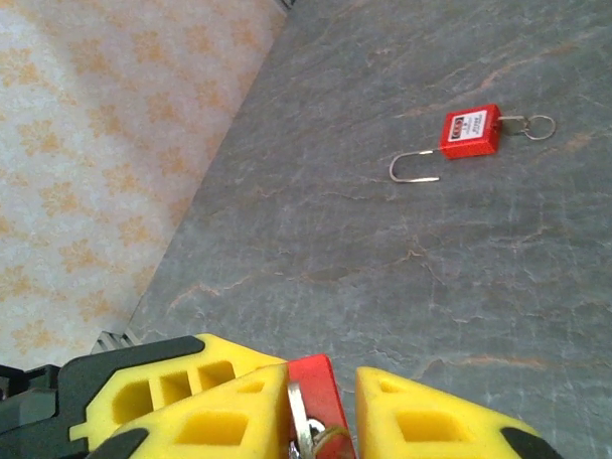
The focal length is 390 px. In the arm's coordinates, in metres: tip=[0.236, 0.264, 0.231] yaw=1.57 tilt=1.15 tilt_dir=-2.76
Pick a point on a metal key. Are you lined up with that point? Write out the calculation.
Metal key: pixel (299, 428)
Going straight down, the gripper lands at: (328, 387)
Offset right in the picture ≈ -0.001 m
Offset up in the picture ≈ -0.010 m
Picture right, in the arm's axes = (cos(yaw), sin(yaw)) = (cos(1.57), sin(1.57)) = (0.001, 1.000)
Picture up, in the arm's axes = (-sin(yaw), cos(yaw)) = (-1.000, 0.001)
Move = offset right × picture right + offset up × picture up = -0.001 × (0.001, 1.000) + (-0.010) × (-1.000, 0.001) = (0.010, -0.001) m
Goal = tip + move = (0.236, 0.264) + (0.010, -0.001) = (0.246, 0.263) m
Length of the move = √(0.010² + (-0.001)²) = 0.010 m
Lined up (within 0.02 m)? 0.010 < 0.02, so yes
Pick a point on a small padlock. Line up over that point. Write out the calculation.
Small padlock: pixel (470, 132)
Going straight down, the gripper lands at: (328, 387)
Offset right in the picture ≈ 0.011 m
Offset up in the picture ≈ 0.235 m
Picture right, in the arm's axes = (cos(yaw), sin(yaw)) = (cos(1.57), sin(1.57)) = (0.001, 1.000)
Picture up, in the arm's axes = (-sin(yaw), cos(yaw)) = (-1.000, 0.001)
Move = offset right × picture right + offset up × picture up = 0.011 × (0.001, 1.000) + 0.235 × (-1.000, 0.001) = (-0.235, 0.011) m
Goal = tip + move = (0.236, 0.264) + (-0.235, 0.011) = (0.001, 0.275) m
Length of the move = √((-0.235)² + 0.011²) = 0.235 m
Already lined up (within 0.02 m)? 0.235 ≥ 0.02, so no
